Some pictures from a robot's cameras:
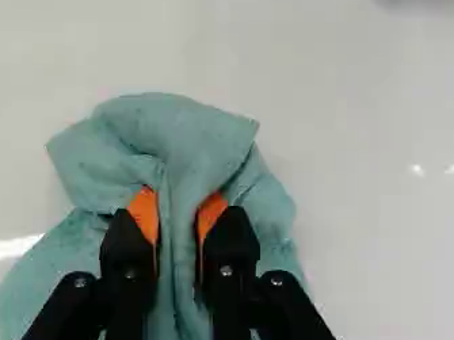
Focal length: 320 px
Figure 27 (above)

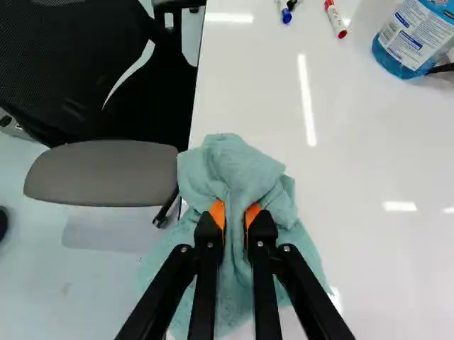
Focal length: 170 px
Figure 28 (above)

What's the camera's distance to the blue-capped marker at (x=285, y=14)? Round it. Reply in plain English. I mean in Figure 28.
Around 13 inches.

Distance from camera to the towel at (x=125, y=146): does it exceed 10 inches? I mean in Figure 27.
No

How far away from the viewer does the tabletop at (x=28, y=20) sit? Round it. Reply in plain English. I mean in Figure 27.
Roughly 11 inches.

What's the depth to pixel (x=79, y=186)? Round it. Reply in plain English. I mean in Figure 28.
It's about 9 inches away.

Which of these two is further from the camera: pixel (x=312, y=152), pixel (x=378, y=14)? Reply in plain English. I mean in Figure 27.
Pixel (x=378, y=14), it's more distant.

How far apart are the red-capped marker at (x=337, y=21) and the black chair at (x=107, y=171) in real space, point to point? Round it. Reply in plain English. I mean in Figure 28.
Roughly 20 inches.

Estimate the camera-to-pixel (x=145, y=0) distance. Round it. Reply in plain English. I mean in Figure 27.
I'd estimate 12 inches.

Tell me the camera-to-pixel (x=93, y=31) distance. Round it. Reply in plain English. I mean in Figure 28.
Looks like 15 inches.

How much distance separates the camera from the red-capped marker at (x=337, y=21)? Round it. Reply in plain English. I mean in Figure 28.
Looks like 13 inches.

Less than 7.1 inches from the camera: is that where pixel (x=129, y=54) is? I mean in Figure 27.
No

